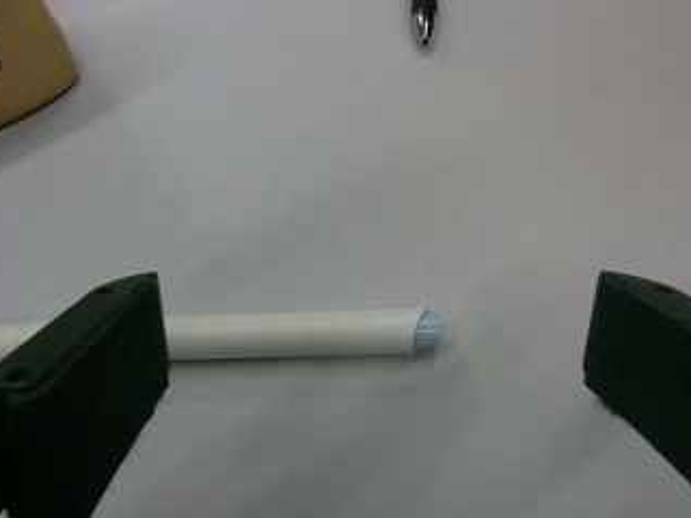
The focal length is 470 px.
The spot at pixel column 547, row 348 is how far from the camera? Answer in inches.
That's 5.3 inches.
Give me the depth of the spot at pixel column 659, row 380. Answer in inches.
Around 3.0 inches.
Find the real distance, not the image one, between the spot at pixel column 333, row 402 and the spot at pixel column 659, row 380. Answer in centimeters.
Best guess: 7.9 centimeters.
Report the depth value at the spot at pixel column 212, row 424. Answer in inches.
Depth: 5.1 inches.
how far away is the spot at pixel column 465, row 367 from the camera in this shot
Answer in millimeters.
I'd say 133 millimeters.
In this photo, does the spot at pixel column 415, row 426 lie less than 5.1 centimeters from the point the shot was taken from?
No
